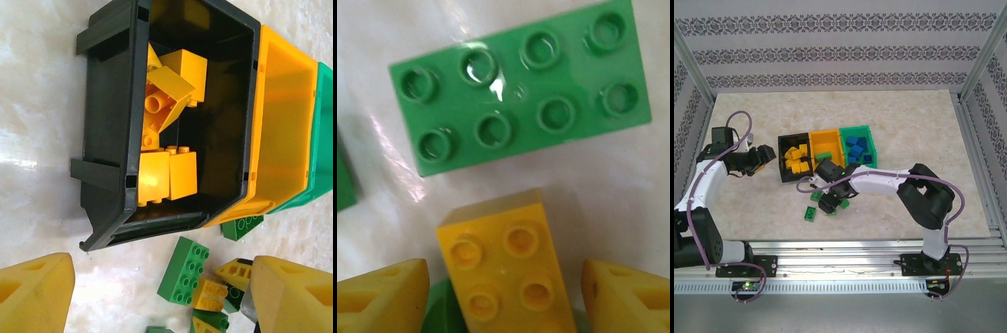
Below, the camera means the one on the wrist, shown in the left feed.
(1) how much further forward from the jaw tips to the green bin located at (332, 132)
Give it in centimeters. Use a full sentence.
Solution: Along the tool axis, the green bin located at (332, 132) sits beyond the tool tip by 30.1 cm.
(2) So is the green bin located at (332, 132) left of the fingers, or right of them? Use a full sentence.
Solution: The side of the gripper that the green bin located at (332, 132) is on is the right.
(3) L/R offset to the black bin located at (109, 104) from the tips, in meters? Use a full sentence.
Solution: Measured left/right from the fingertips, the black bin located at (109, 104) sits 0.034 m to the left.
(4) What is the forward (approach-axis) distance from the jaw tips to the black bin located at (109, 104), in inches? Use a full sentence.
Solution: Along where the gripper points, the separation between its tips and the black bin located at (109, 104) is 4.1 in.
